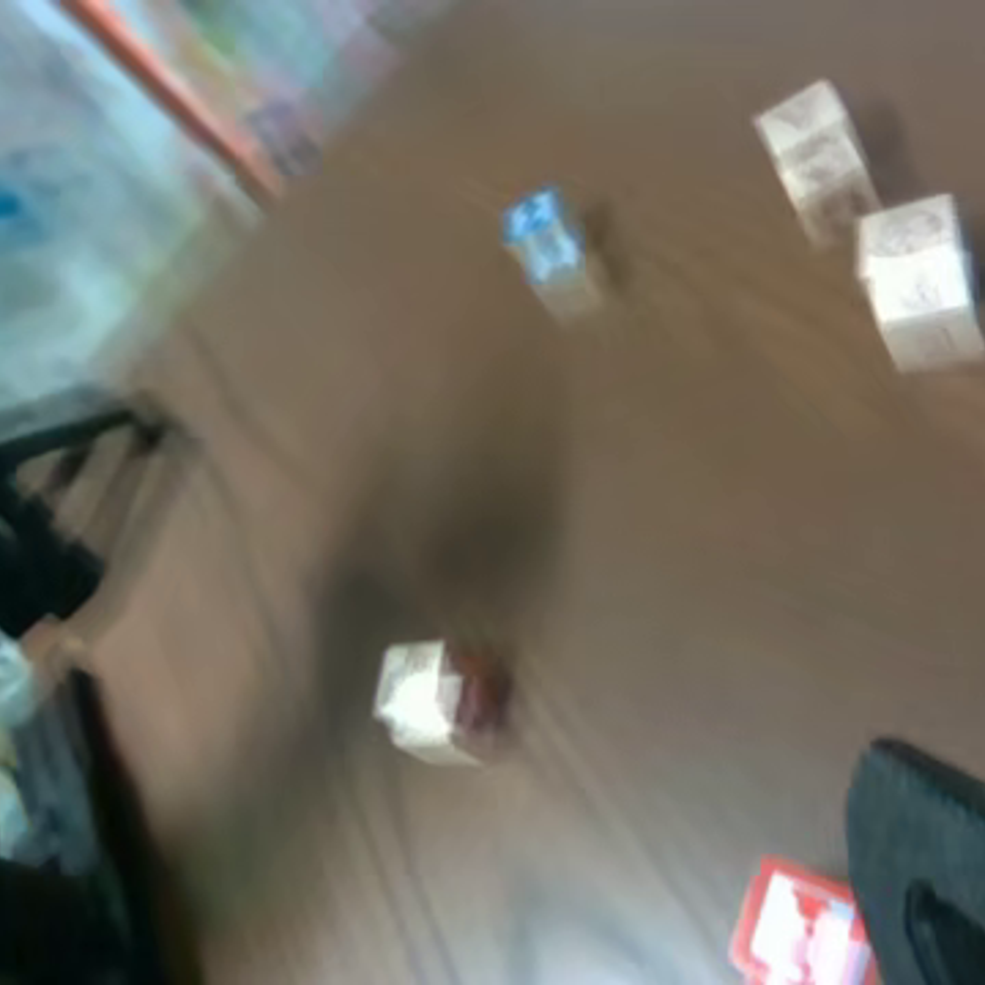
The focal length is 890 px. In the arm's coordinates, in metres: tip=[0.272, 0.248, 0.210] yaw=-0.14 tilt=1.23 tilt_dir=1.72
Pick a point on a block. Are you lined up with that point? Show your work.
Block: at (917, 274)
Spot straight below the gripper: below the image
Offset right in the image ≈ 0.079 m
Offset up in the image ≈ 0.218 m
Image right, in the arm's axes = (cos(yaw), sin(yaw)) = (cos(-0.14), sin(-0.14)) = (0.990, -0.140)
Image up, in the arm's axes = (-sin(yaw), cos(yaw)) = (0.140, 0.990)
Move = offset right * image right + offset up * image up = 0.079 * (0.990, -0.140) + 0.218 * (0.140, 0.990) = (0.109, 0.205) m
New position = tip + move = (0.272, 0.248) + (0.109, 0.205) = (0.381, 0.453) m
Distance to move = sqrt(0.109^2 + 0.205^2) = 0.232 m
Lined up (within 0.02 m)? 0.232 >= 0.02, so no
